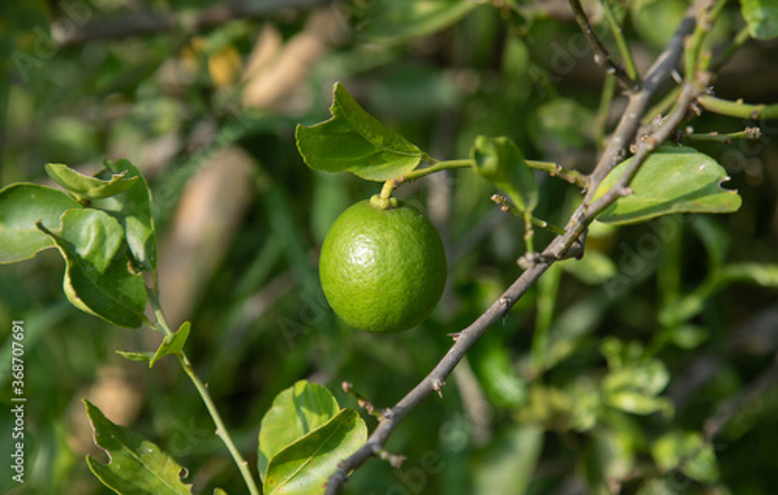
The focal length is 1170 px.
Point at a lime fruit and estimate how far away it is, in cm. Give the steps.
Position in the image: (383, 266)
Edges: (369, 201), (391, 332)
Span in the image = √((391 - 369)² + (332 - 201)²) = 133 px
Real span ≈ 4.6 cm
Depth = focal length · real span / span in the image = 1170 · 4.6 / 133 = 40.5 cm
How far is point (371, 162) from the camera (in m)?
0.401
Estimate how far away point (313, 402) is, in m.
0.422
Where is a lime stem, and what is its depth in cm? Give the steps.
Position in the image: (422, 173)
Edges: (378, 195), (469, 159)
Span in the image = √((469 - 378)² + (195 - 159)²) = 98 px
Real span ≈ 3.4 cm
Depth = focal length · real span / span in the image = 1170 · 3.4 / 98 = 40.6 cm
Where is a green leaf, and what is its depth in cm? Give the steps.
Position in the image: (669, 187)
Edges: (595, 198), (728, 178)
Span in the image = √((728 - 595)² + (198 - 178)²) = 134 px
Real span ≈ 4.4 cm
Depth = focal length · real span / span in the image = 1170 · 4.4 / 134 = 38.4 cm
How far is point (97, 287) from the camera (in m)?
0.414
